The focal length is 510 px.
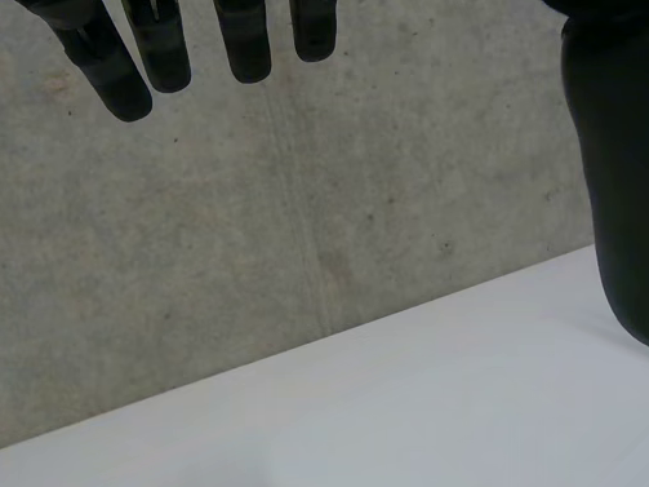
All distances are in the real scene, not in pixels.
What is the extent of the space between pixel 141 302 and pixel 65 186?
170 mm

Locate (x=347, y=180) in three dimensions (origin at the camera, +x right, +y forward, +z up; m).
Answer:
(0.033, 0.715, 0.089)

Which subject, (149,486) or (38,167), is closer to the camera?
(149,486)

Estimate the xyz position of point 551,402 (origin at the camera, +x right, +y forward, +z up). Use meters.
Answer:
(0.211, 0.466, -0.148)

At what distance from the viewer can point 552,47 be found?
2.574ft

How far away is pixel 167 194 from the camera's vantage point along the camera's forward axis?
0.644m

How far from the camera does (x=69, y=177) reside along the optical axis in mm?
606

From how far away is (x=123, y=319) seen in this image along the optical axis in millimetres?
652

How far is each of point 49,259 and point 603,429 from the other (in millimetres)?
615

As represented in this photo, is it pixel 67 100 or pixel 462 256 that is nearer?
pixel 67 100

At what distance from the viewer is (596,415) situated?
0.435m

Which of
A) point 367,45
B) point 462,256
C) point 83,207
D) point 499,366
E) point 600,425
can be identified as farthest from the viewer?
point 462,256

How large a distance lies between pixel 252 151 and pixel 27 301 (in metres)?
0.332

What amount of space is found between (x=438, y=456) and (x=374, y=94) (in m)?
0.479

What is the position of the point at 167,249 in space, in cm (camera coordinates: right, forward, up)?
(-20.3, 65.5, -0.8)

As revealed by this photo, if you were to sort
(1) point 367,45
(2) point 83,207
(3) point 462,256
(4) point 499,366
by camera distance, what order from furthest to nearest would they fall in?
1. (3) point 462,256
2. (1) point 367,45
3. (2) point 83,207
4. (4) point 499,366

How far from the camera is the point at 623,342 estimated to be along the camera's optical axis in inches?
21.17

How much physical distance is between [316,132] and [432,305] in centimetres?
30.8

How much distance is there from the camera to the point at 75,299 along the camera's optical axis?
0.631 meters

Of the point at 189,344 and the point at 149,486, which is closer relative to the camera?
the point at 149,486

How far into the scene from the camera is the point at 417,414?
49.7cm

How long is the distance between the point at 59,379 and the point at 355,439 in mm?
399

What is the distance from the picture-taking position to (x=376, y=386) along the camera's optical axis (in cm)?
56.5
